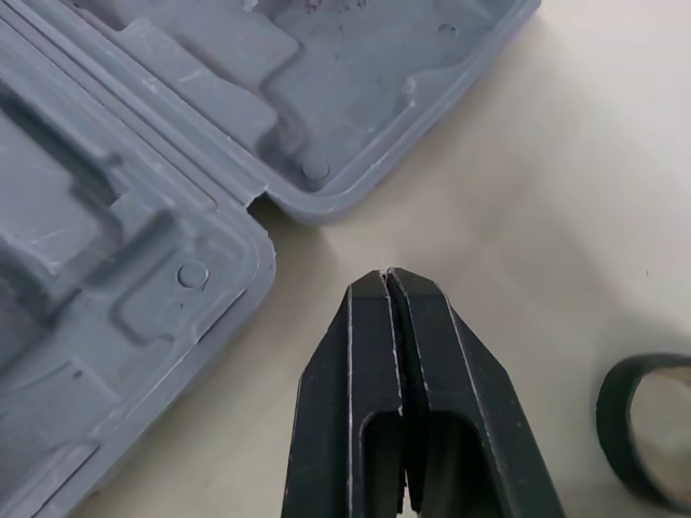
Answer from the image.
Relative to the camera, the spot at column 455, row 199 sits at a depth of 141 mm.
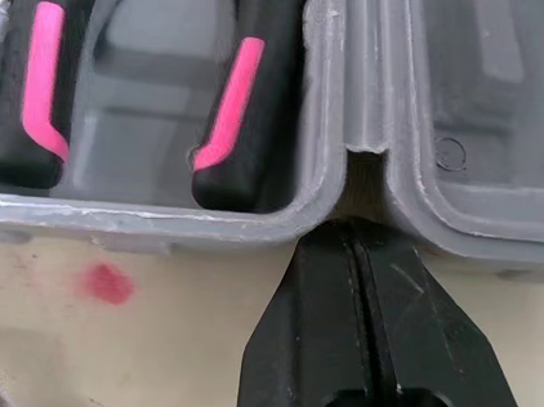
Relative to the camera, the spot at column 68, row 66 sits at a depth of 88 mm.
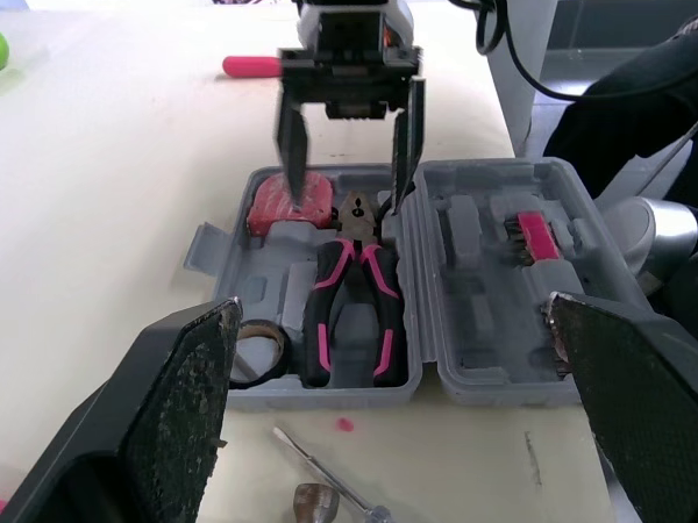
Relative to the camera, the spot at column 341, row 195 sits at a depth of 355 mm.
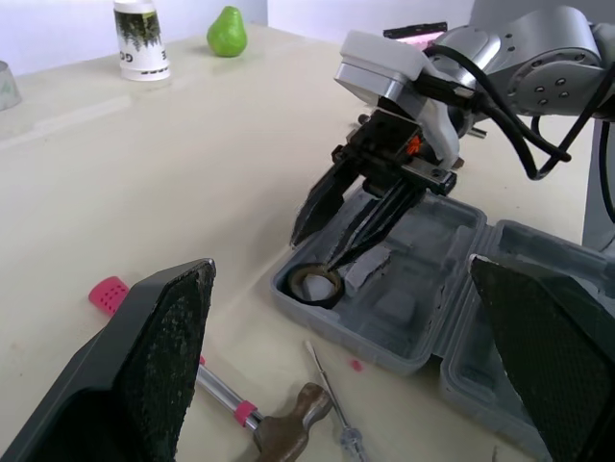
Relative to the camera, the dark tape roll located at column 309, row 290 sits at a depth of 280 mm.
